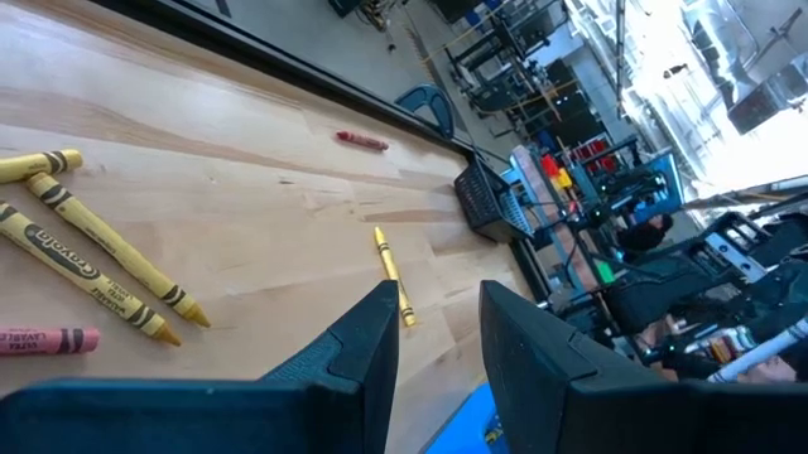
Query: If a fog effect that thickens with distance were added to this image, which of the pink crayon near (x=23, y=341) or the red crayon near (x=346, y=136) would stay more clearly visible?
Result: the pink crayon
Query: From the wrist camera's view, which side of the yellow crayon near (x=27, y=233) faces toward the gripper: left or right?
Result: right
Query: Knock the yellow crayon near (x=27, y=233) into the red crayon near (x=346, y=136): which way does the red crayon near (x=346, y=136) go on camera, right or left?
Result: right
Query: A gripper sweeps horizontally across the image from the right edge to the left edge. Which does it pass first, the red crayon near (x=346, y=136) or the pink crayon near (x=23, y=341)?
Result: the red crayon
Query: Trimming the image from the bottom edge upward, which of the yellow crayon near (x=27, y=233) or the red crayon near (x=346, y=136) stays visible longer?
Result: the red crayon
